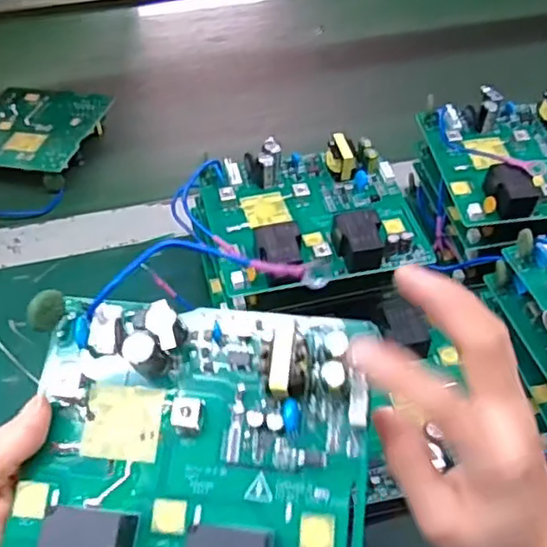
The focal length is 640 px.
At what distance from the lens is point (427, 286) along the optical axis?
23.8 cm

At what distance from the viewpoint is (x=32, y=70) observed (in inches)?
28.13

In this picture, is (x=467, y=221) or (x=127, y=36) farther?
(x=127, y=36)

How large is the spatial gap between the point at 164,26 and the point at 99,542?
0.66m

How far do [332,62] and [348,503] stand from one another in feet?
1.95

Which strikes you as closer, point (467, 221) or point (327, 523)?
point (327, 523)

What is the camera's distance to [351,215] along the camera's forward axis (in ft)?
1.27

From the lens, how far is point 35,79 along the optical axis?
0.70m

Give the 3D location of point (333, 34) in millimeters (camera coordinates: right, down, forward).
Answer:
(70, -276, 750)

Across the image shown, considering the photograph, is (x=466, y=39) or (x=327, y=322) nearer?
(x=327, y=322)

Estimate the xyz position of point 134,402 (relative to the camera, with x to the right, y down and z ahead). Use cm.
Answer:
(-5.5, 5.1, 25.1)

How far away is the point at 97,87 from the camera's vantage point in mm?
694

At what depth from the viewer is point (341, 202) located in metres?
0.42

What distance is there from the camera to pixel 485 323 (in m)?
0.24

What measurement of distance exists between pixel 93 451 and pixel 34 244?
0.30 meters

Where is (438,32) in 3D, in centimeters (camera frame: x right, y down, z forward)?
(19.0, -27.8, 74.9)

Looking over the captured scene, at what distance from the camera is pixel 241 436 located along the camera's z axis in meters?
0.24

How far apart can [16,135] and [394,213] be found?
0.35m

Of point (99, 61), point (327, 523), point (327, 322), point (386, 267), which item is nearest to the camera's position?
point (327, 523)

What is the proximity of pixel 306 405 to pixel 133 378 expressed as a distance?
0.07 metres

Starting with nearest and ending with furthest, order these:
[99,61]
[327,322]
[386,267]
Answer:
[327,322] < [386,267] < [99,61]

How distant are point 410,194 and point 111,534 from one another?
0.39m

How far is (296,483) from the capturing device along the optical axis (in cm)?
23.5
